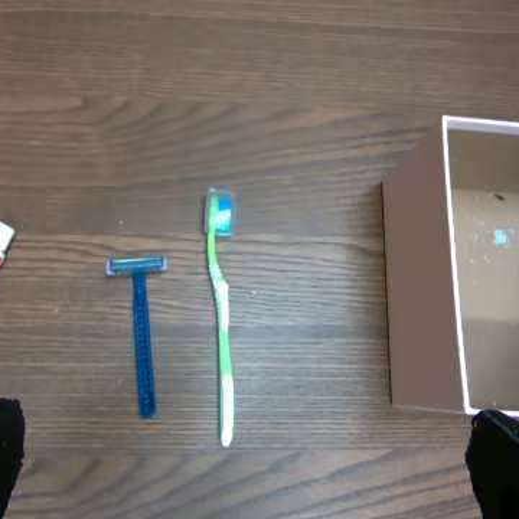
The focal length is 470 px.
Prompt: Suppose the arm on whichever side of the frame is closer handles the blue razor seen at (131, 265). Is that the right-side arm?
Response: No.

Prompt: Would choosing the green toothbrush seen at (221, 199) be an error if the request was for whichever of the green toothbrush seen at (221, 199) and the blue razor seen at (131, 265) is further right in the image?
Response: No.

